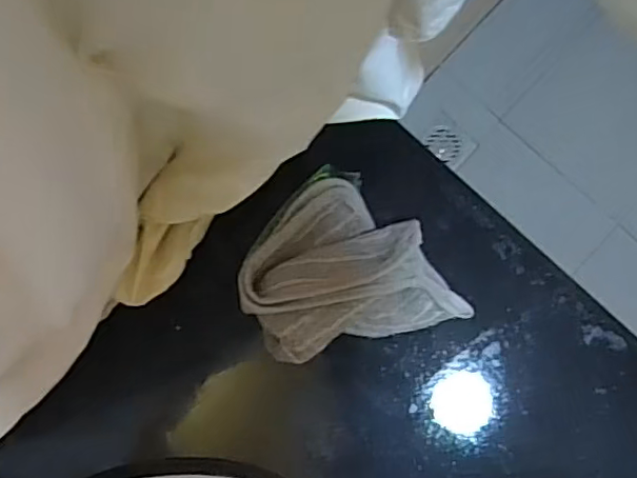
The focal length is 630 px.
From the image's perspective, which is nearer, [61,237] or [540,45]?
[61,237]

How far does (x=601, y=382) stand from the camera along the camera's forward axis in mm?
418

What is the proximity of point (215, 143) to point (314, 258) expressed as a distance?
9.2 centimetres

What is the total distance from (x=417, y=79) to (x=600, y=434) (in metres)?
0.265

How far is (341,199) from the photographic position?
0.401m

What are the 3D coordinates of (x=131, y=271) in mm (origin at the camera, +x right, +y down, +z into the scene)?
(-121, 21, 402)

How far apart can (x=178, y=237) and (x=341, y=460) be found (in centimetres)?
18.3

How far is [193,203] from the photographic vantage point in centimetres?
37.8

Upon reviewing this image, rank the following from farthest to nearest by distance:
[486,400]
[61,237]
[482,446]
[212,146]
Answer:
[486,400] → [482,446] → [212,146] → [61,237]

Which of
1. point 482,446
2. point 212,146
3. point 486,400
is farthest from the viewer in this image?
point 486,400

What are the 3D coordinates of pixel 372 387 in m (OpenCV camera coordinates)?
(0.036, 0.100, 0.421)

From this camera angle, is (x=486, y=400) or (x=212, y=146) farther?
(x=486, y=400)

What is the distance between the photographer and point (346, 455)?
41.3cm

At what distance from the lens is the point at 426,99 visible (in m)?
1.264

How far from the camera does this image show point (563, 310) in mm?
424

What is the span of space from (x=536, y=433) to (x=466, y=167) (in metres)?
0.895

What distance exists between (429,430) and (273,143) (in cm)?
21.7

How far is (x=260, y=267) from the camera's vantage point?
0.385 metres

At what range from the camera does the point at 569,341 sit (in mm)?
422

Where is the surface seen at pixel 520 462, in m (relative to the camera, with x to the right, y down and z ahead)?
(0.133, 0.147, 0.413)

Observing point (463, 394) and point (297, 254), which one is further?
point (463, 394)

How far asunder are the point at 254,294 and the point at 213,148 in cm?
9.0

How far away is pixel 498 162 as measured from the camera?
125.4 cm
